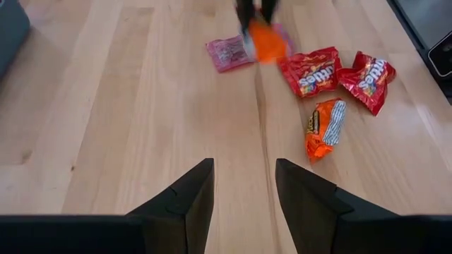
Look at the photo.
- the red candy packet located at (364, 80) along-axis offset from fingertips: 17.5 centimeters
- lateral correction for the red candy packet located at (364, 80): right: 15.0 centimeters
